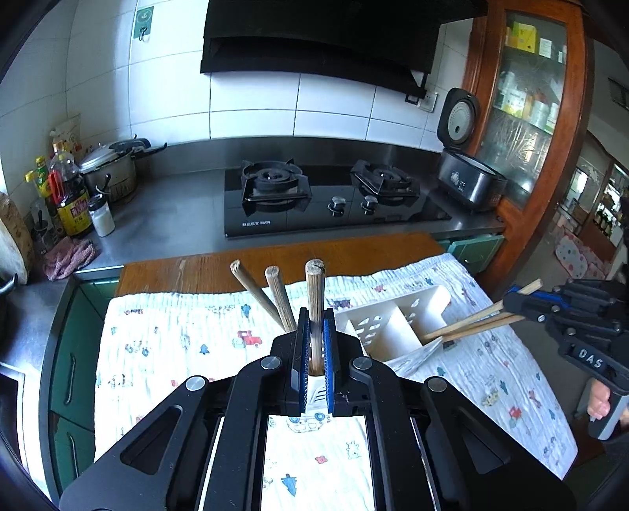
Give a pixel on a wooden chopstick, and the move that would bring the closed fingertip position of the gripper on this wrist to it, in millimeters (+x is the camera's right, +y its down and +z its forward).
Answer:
[315,299], offset (-1, -15, -27)

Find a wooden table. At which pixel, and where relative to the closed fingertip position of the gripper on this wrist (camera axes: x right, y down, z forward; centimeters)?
(276,260), offset (-8.2, -2.3, 35.6)

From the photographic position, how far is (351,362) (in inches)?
3.13

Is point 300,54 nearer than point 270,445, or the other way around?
point 270,445

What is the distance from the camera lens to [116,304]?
326 mm

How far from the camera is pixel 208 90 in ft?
2.144

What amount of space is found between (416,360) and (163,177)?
3.145 ft

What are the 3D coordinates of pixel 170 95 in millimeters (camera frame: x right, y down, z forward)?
(-523, -566, 606)

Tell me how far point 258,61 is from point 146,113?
0.449 meters

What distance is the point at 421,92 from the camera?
0.820m

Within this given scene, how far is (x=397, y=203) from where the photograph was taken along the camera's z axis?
79.0 centimetres

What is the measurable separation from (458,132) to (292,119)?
29.92 inches

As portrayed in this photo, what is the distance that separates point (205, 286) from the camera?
1.330 ft

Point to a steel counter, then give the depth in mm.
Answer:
(177, 212), 594 mm

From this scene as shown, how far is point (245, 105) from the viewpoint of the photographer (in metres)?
0.739

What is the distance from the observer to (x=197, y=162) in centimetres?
79.2

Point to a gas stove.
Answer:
(334, 196)

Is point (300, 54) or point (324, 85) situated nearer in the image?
point (300, 54)

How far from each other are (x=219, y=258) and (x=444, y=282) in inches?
18.96

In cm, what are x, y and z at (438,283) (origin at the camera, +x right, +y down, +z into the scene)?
(26.4, 6.3, 47.9)

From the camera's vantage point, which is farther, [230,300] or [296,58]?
[296,58]
